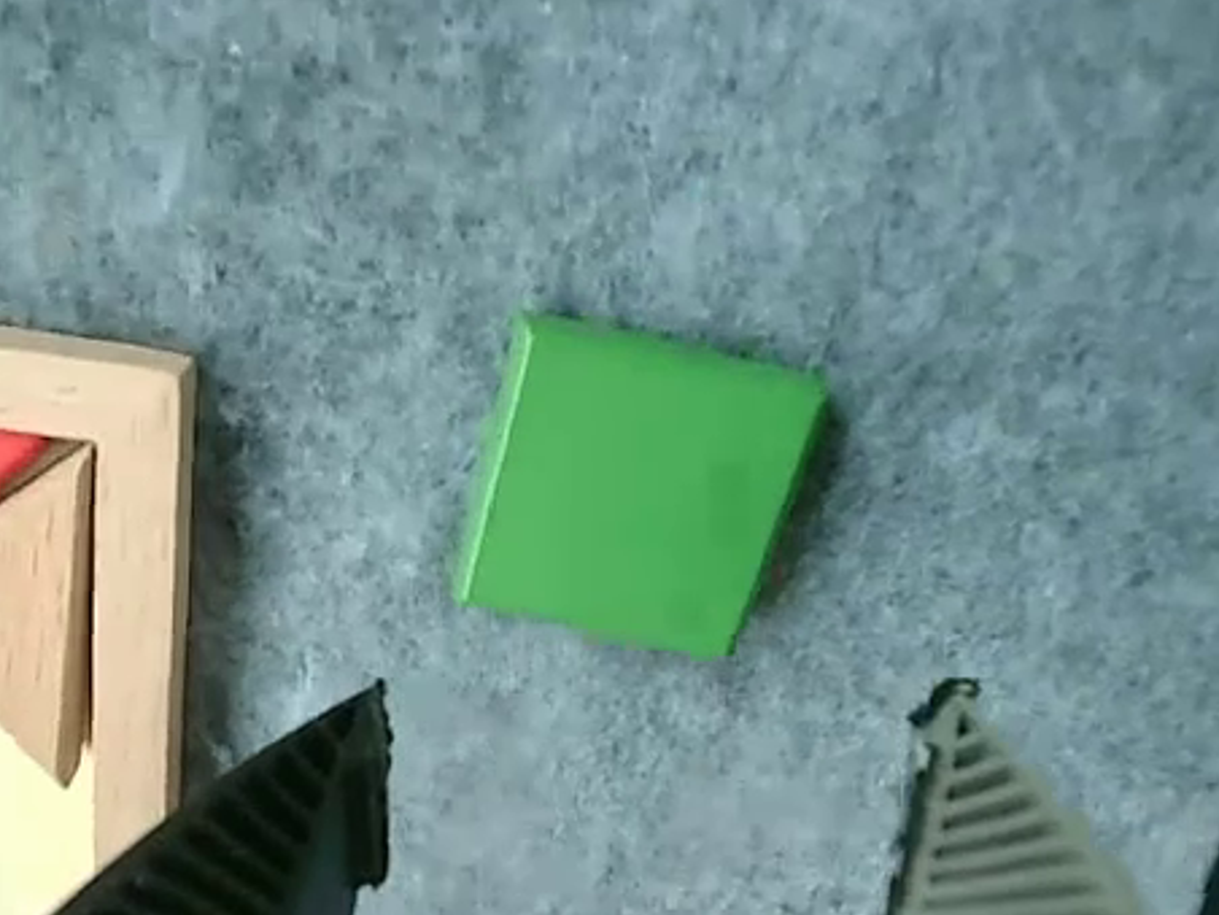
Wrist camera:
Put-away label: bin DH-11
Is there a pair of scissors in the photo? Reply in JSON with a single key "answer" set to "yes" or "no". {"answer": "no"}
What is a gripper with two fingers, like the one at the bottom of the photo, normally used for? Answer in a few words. Grasping and picking up objects
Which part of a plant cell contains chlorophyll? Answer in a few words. The chloroplasts
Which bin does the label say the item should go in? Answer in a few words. Bin DH-11
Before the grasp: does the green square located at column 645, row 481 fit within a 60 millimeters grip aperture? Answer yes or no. Yes.
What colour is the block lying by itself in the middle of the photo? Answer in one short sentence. The block is green.
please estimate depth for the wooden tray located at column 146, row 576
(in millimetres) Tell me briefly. Looks like 145 millimeters.
